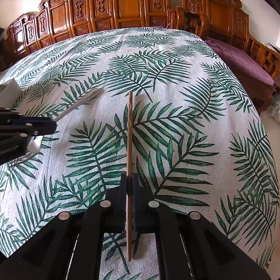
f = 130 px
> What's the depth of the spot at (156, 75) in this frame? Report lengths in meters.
0.221 meters.
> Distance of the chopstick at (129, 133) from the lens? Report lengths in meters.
0.153 meters.
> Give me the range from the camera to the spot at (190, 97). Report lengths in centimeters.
19.0 centimeters.
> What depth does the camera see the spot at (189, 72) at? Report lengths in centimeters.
23.0 centimeters.
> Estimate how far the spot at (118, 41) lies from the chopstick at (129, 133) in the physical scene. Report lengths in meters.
0.363 meters.
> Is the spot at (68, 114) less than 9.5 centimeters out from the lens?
No.
